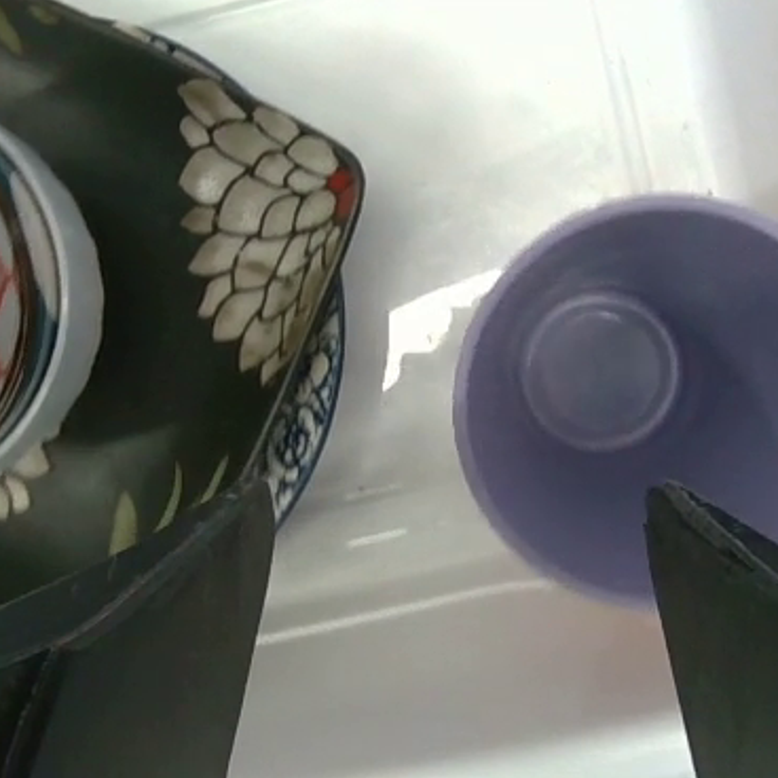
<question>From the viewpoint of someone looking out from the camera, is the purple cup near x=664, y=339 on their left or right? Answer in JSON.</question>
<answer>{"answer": "right"}</answer>
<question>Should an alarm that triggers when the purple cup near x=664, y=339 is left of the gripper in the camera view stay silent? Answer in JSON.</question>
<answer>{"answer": "yes"}</answer>
